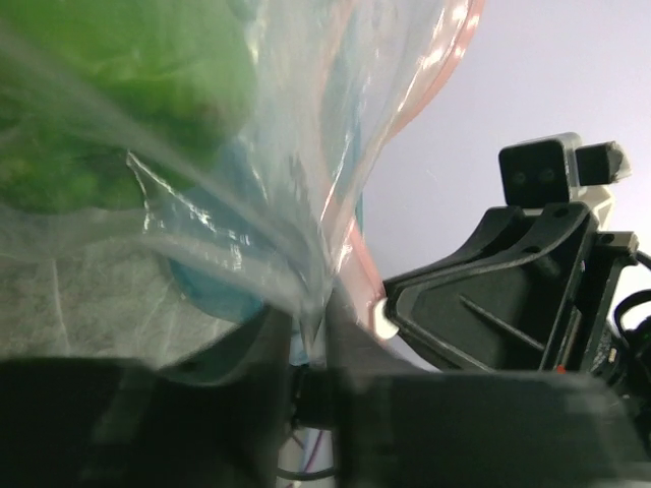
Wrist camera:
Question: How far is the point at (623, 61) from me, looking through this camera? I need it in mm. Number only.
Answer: 581

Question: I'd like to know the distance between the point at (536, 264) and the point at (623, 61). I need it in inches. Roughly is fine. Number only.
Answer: 24

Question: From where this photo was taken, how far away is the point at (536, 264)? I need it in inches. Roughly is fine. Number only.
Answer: 7

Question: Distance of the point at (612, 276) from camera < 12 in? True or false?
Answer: true

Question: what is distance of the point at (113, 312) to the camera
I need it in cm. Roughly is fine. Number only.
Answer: 20

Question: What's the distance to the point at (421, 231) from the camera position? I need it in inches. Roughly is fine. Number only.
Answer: 26

